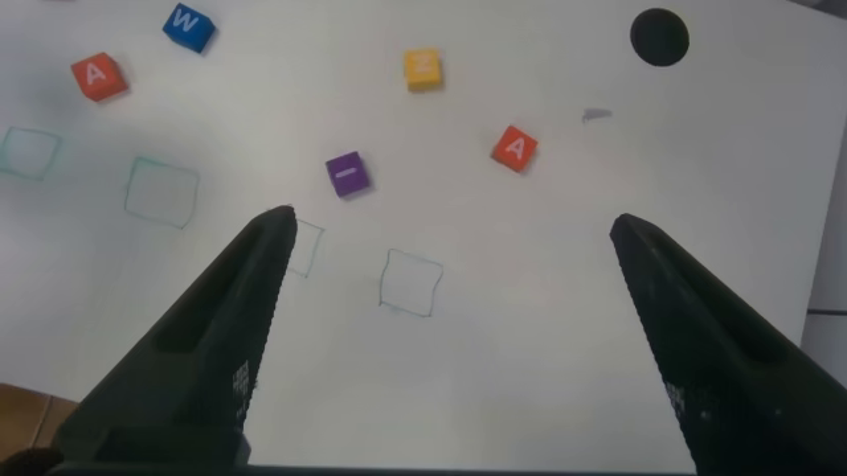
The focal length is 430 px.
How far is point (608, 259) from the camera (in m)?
0.391
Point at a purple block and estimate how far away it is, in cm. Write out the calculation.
Position in the image: (346, 167)
Edges: (341, 156), (354, 190)
Size in the image = √((354 - 341)² + (190 - 156)²) = 36 px
Actual size ≈ 3.2 cm
Depth = focal length × actual size / size in the image = 430 × 3.2 / 36 = 38.2 cm
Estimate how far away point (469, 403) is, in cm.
37.1
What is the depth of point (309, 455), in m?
0.358
